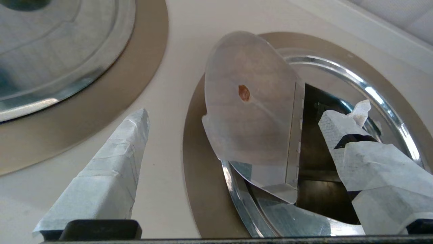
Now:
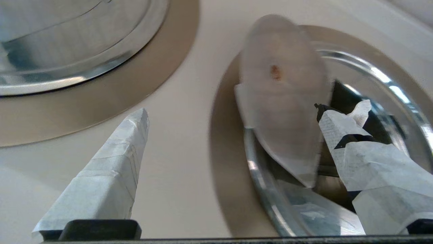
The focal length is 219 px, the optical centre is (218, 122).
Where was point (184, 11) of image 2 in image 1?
[151, 25]
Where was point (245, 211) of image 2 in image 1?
[222, 229]
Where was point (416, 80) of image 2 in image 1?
[388, 79]
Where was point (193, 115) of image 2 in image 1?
[165, 132]
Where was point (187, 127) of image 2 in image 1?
[158, 146]
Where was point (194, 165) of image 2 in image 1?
[167, 185]
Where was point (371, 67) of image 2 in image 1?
[345, 70]
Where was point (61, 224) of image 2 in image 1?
on the gripper
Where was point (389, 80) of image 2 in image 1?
[363, 81]
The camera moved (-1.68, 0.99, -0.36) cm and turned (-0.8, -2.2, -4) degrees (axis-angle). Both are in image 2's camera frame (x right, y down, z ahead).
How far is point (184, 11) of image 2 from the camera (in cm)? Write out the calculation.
Same point in image 1: (151, 25)
Lens distortion: small
With the camera's turn undone = (151, 25) rotated by (0.8, 2.2, 4) degrees = (167, 18)
Parallax in x = 167 - 184 = -17 px
Pixels from centre = 167 - 218 = -51 px
Depth = (focal length × move right - pixels from centre × move ahead) / parallax = (219 × (-1.68) - (-51) × (-0.36)) / (-17) = (-367.92 - 18.36) / (-17) = -386.28 / (-17) = 22.7 cm
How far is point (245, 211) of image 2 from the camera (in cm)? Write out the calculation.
Same point in image 1: (222, 229)
Lens distortion: small
With the camera's turn undone = (222, 229) rotated by (0.8, 2.2, 4) degrees = (223, 226)
Parallax in x = 223 - 245 = -22 px
Pixels from centre = 223 - 218 = 5 px
Depth = (focal length × move right - pixels from centre × move ahead) / parallax = (219 × (-1.68) - 5 × (-0.36)) / (-22) = (-367.92 - (-1.8)) / (-22) = -366.12 / (-22) = 16.6 cm
